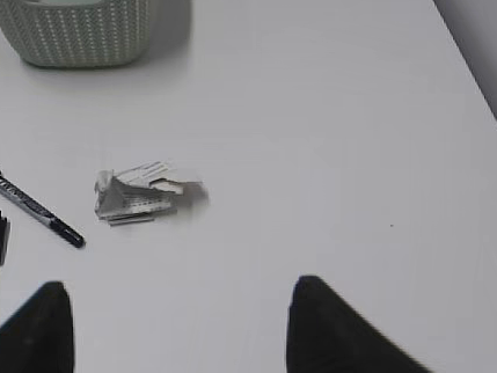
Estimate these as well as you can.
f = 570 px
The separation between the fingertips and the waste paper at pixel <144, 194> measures 0.30 m.
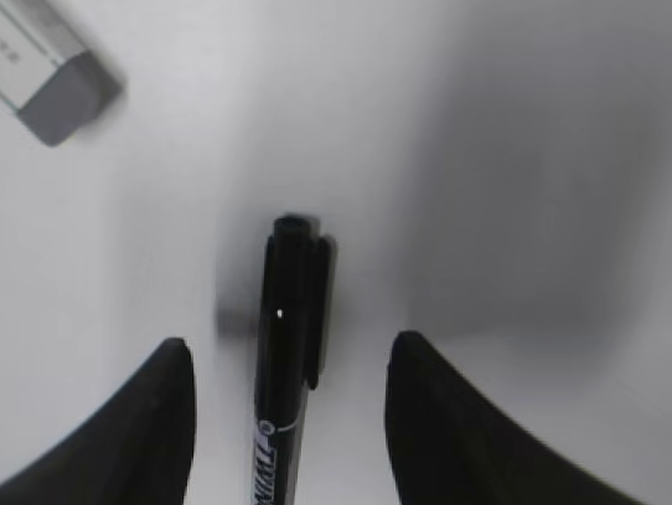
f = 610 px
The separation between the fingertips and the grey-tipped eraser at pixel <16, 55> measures 0.08 m.
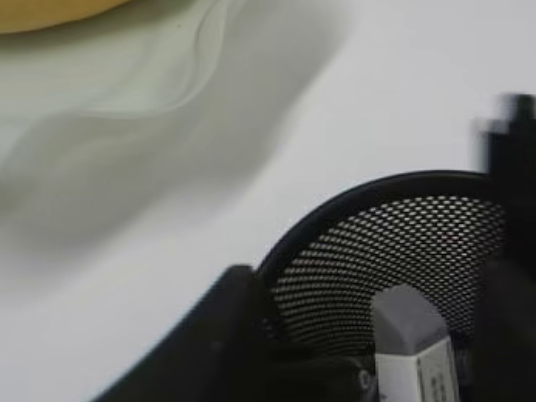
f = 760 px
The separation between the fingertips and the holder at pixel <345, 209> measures 0.04 m.
